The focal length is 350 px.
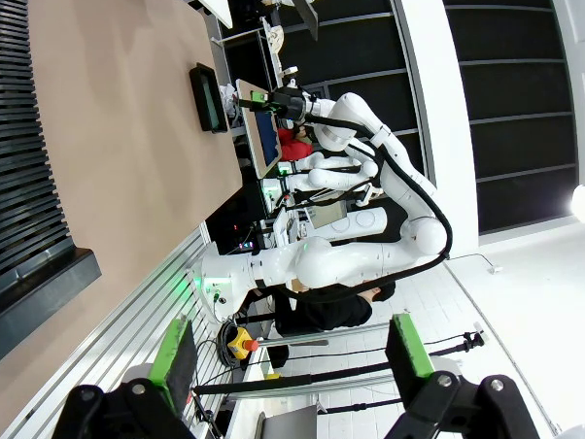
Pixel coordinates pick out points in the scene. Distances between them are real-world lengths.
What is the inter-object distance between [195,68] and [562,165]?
5.911m

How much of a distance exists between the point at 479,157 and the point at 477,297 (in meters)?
2.073

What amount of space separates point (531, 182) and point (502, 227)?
2.862 ft

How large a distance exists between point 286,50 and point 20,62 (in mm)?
4755

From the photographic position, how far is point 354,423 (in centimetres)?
251.0

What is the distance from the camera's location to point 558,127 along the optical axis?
4.308 meters

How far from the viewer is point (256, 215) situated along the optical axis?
2.040 metres

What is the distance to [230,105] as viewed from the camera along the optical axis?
7.133 feet

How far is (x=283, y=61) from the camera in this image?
14.874ft

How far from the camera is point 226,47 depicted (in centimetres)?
441.2

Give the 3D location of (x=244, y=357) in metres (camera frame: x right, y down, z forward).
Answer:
(-0.165, 0.474, 1.137)

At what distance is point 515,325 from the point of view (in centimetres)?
306.0

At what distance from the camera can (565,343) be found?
2.553 metres

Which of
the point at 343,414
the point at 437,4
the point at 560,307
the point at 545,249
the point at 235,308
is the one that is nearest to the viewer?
the point at 235,308

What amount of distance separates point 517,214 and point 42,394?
5.905 m

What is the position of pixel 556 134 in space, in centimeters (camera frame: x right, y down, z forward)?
(416.3, -136.5, 434.1)

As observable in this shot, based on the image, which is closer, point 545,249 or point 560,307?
point 560,307

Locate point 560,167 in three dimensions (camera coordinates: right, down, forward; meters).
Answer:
(4.327, -0.863, 4.487)

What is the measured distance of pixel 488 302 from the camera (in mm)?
3584

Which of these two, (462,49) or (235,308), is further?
(462,49)

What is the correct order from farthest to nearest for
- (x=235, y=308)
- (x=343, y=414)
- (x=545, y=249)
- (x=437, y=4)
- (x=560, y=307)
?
1. (x=545, y=249)
2. (x=437, y=4)
3. (x=560, y=307)
4. (x=343, y=414)
5. (x=235, y=308)

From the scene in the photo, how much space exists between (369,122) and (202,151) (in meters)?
0.464

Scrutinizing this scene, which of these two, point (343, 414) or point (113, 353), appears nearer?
point (113, 353)
